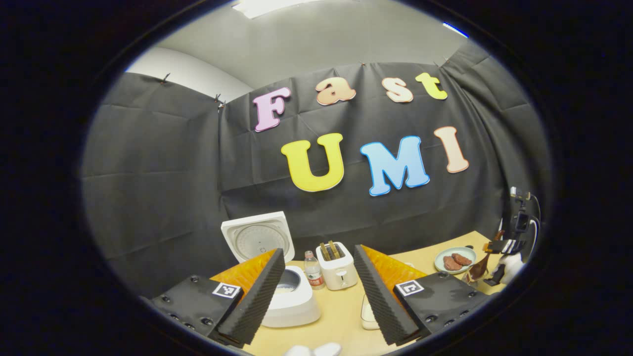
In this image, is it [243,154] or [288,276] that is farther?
[243,154]

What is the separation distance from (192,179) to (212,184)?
0.590 feet

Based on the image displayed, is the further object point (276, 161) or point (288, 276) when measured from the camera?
point (276, 161)

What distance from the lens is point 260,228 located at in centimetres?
53.7

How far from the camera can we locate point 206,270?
0.634 meters

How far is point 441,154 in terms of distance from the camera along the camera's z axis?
2.314ft

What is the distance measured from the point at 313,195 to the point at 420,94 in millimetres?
1026

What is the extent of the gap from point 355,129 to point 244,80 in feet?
9.830

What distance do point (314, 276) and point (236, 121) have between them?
1.264m

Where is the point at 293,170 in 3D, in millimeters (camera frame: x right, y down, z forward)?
(-141, -62, 906)

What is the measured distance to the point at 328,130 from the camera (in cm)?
87.8

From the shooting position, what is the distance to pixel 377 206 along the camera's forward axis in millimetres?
817

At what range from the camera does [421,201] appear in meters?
0.748

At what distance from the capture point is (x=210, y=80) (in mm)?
1541

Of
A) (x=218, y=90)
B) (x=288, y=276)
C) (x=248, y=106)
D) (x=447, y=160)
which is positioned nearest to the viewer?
(x=288, y=276)

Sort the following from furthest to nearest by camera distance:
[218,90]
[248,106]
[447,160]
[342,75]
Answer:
[218,90]
[248,106]
[342,75]
[447,160]

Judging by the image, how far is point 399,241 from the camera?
0.782 m

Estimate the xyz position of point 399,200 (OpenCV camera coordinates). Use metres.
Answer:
(0.454, 0.134, 0.784)

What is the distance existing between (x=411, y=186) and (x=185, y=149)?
4.640ft

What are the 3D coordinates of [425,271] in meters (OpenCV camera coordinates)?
(0.476, 0.457, 0.456)

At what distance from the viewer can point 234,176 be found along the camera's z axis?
3.290 ft

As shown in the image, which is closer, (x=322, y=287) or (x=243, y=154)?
(x=322, y=287)

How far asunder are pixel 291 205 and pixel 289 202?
0.082 ft
